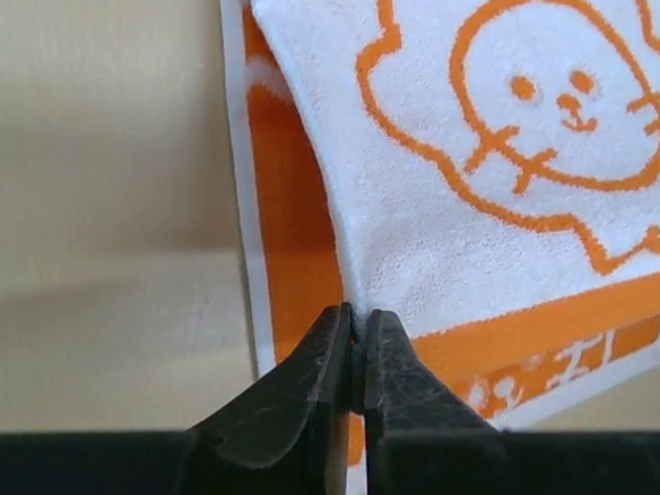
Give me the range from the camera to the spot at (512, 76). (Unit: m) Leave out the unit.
0.22
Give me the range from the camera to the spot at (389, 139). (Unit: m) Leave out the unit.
0.18
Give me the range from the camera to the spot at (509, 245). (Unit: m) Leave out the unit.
0.18
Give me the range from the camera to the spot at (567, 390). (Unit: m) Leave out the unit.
0.30
